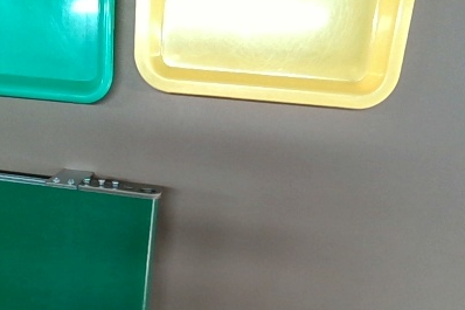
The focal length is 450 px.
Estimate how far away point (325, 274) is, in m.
0.537
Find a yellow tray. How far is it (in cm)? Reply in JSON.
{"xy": [291, 14], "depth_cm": 45.6}
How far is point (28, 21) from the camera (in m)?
0.468
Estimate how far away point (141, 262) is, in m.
0.476
